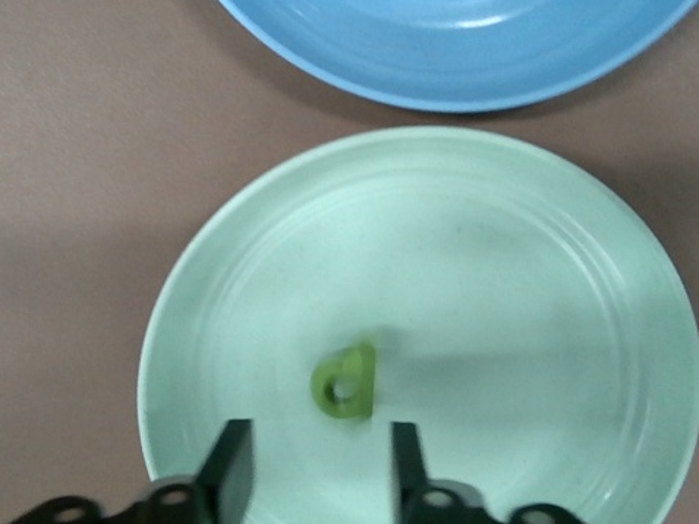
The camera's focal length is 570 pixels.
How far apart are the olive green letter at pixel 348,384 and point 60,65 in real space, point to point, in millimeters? My estimate is 153 millimeters.
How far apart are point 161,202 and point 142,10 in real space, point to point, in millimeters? My estimate is 67 millimeters.
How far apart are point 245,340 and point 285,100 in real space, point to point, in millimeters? My estimate is 89 millimeters.
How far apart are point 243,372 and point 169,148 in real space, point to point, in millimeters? My estimate is 87 millimeters.
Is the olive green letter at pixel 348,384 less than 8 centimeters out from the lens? no
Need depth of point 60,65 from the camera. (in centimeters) Point 60,65 sits about 19.9 centimeters away.
